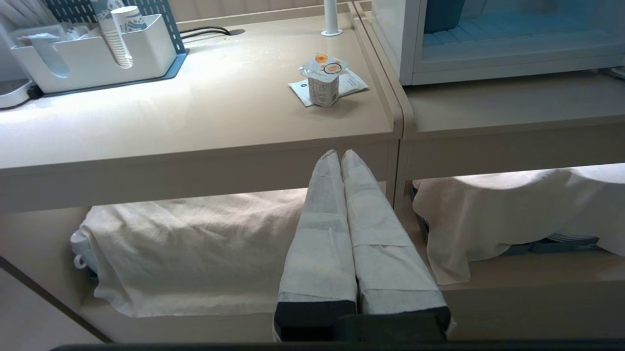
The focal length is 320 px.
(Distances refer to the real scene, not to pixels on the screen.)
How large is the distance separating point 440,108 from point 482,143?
0.083m

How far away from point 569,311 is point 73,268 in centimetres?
137.0

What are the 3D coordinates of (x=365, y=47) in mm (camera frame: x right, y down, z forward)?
(112, -280, 668)

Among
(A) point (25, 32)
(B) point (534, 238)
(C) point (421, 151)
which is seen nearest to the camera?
(C) point (421, 151)

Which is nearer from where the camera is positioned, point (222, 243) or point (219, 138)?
point (219, 138)

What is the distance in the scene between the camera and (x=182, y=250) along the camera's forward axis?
824 mm

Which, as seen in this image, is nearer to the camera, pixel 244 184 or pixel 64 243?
pixel 244 184

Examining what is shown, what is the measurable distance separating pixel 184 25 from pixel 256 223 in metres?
0.678

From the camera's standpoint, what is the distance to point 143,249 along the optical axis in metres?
0.833

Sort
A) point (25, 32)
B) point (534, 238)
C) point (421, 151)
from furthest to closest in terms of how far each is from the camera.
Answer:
point (534, 238) > point (25, 32) > point (421, 151)

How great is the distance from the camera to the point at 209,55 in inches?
32.08

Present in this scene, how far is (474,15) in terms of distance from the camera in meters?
0.657

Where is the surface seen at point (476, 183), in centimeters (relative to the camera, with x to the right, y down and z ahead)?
(37.3, 0.8, 72.4)

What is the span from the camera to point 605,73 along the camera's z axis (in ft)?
1.749

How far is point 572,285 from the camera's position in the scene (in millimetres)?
800

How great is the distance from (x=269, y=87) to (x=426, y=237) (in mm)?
591

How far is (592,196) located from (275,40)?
84.2 cm

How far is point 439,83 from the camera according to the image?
0.558 m

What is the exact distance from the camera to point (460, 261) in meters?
0.808

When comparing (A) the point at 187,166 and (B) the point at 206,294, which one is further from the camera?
(B) the point at 206,294

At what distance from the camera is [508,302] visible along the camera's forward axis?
84.9 cm

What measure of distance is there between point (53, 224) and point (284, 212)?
0.585 metres

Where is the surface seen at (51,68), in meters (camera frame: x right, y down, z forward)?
(-0.564, -0.242, 0.684)
